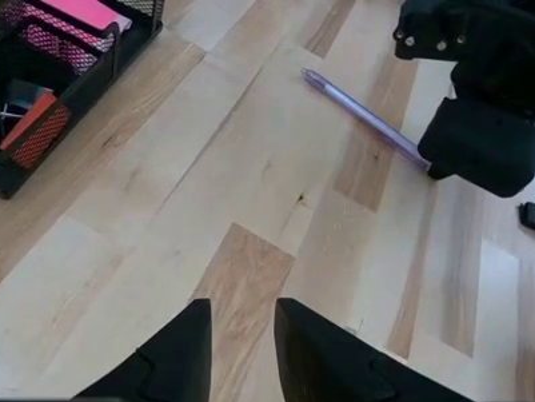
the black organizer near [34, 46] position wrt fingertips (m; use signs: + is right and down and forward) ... -0.123, -0.081, +0.209
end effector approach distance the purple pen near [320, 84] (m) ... 0.313
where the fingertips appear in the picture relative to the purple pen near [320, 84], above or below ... below
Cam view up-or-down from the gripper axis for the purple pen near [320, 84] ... up
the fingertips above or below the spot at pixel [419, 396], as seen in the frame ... above
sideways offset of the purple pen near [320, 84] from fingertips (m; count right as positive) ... +0.090
